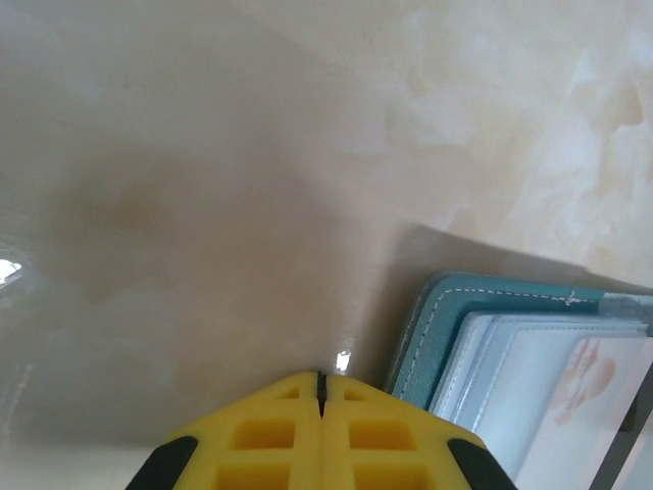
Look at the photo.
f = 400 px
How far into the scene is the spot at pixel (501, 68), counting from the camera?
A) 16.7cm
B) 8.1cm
B)

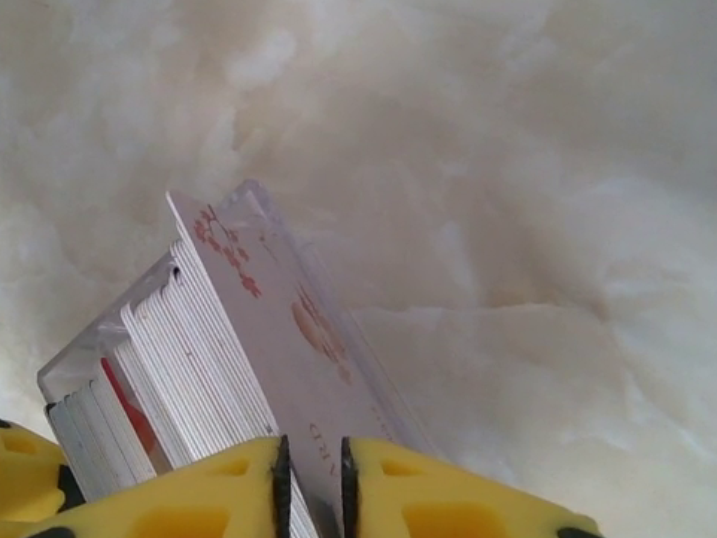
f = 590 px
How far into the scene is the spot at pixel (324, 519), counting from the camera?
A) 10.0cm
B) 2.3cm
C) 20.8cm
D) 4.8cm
A)

